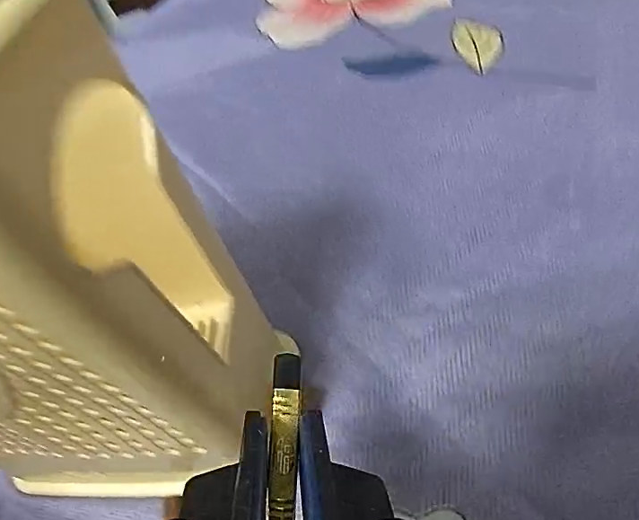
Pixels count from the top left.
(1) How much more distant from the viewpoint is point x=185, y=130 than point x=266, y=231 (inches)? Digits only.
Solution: 3.1
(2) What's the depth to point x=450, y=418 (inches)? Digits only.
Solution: 6.6
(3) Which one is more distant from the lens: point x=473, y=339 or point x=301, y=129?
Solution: point x=301, y=129
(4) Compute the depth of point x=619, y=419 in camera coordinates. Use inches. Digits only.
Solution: 5.7
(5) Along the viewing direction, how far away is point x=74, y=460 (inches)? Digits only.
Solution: 6.5
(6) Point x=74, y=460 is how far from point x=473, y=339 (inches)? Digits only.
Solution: 5.6
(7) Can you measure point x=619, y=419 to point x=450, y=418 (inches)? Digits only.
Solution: 2.2
